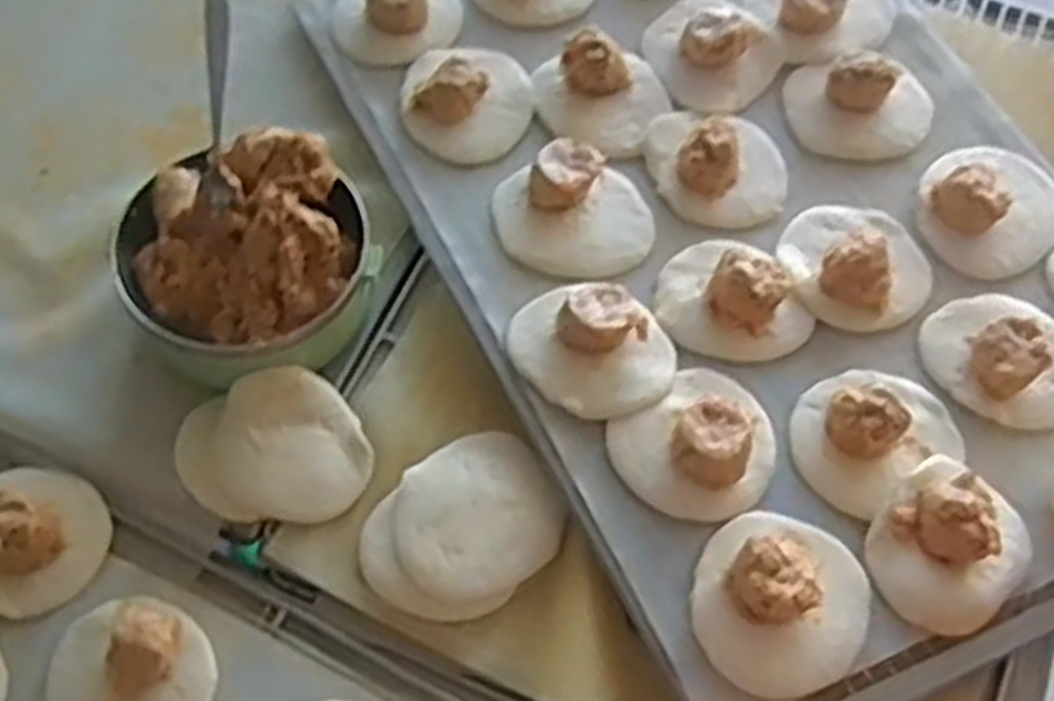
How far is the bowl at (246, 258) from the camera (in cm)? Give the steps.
Endpoints: (111, 253), (381, 253)
True size ≈ 15.7 cm
Size in pixels = 381 - 111 = 270 px
Focal length ≈ 1110 px
Depth = focal length · true size / size in pixels = 1110 · 15.7 / 270 = 64.5 cm
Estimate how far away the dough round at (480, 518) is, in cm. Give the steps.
Endpoints: (394, 518), (566, 518)
True size ≈ 9.5 cm
Size in pixels = 566 - 394 = 172 px
Depth = focal length · true size / size in pixels = 1110 · 9.5 / 172 = 61.3 cm
